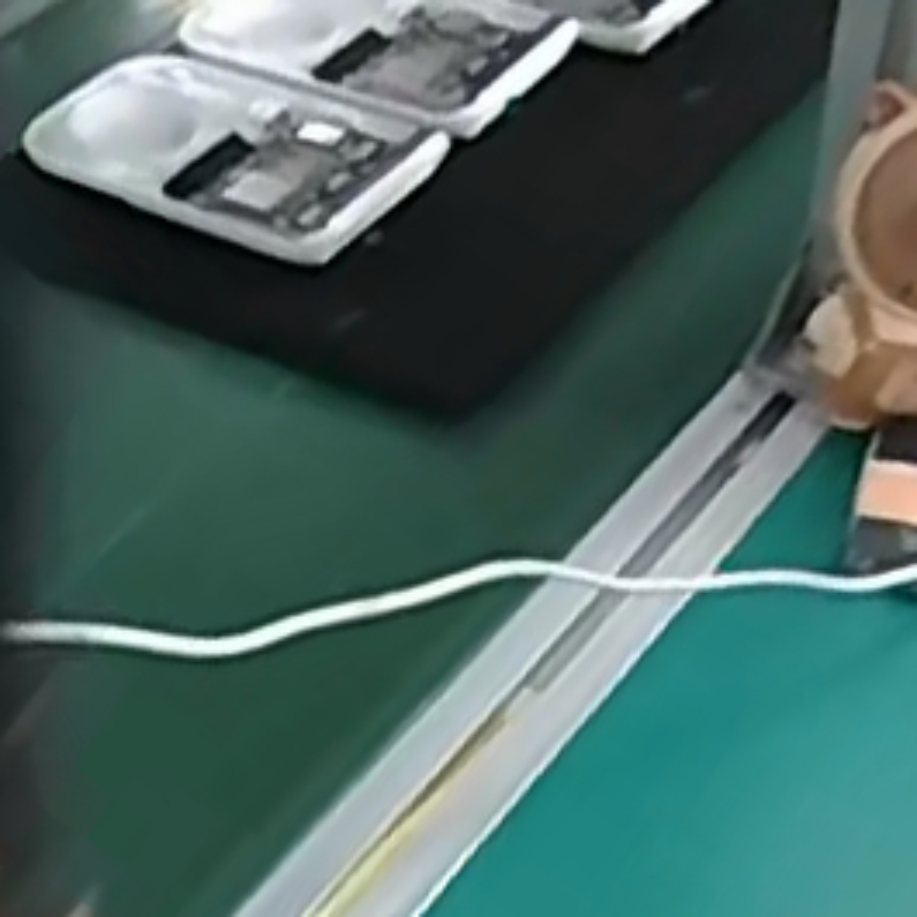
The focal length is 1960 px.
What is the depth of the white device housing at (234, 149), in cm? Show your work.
Edge pixels: (44, 109), (393, 212)
Actual span ≈ 14.2 cm
Apparent span = √((393 - 44)² + (212 - 109)²) = 364 px
Depth = focal length · actual span / apparent span = 1960 · 14.2 / 364 = 76.5 cm
